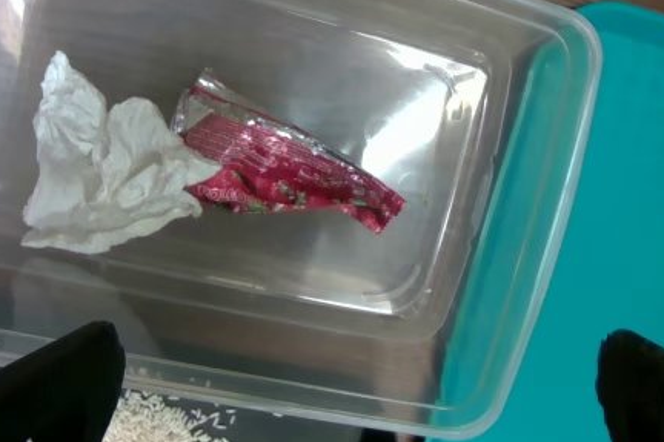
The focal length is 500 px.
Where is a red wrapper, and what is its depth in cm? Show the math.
Pixel: (285, 174)
Opposite edges: (254, 211), (305, 132)
Apparent span = sqrt((305 - 254)**2 + (211 - 132)**2) = 94 px
Physical span ~ 5.0 cm
Depth = focal length * physical span / apparent span = 500 * 5.0 / 94 = 26.6 cm
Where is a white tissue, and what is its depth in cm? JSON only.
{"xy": [120, 166], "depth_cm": 23.8}
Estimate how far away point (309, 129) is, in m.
0.292
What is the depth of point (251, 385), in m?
0.206
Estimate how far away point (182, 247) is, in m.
0.291
